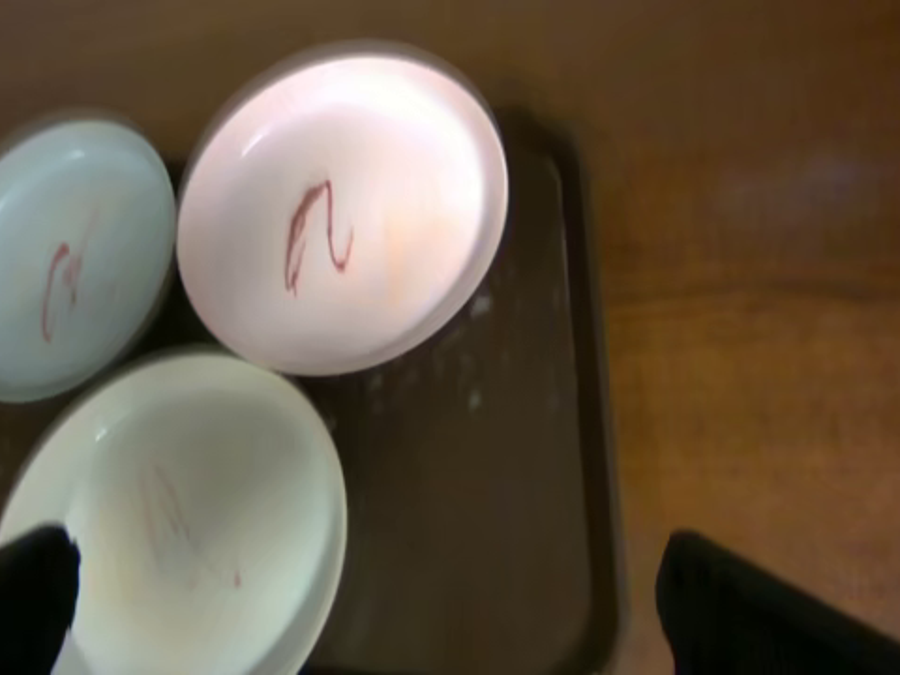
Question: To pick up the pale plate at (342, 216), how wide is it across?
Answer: 18.4 centimetres.

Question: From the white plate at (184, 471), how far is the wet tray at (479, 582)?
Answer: 16.0 centimetres.

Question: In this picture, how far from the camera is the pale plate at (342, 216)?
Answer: 34.7 centimetres.

